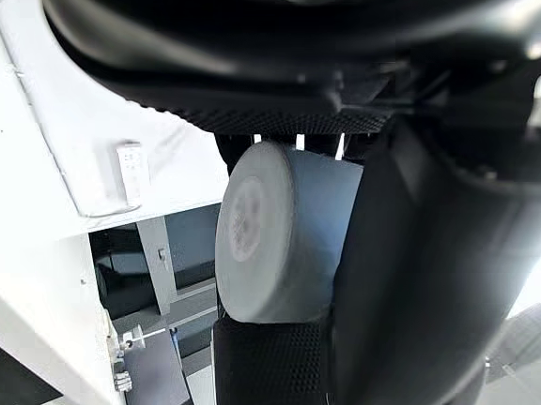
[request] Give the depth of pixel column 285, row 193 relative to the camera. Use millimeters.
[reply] Approximately 87 millimeters.
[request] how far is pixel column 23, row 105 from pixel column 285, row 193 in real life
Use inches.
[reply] approx 30.3 inches
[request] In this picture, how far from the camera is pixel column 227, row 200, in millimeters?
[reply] It's roughly 118 millimeters from the lens.
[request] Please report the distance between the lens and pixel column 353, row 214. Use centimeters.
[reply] 6.6 centimeters or so.
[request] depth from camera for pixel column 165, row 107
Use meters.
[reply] 0.063 meters or so.
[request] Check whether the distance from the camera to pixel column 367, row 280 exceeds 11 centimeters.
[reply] no
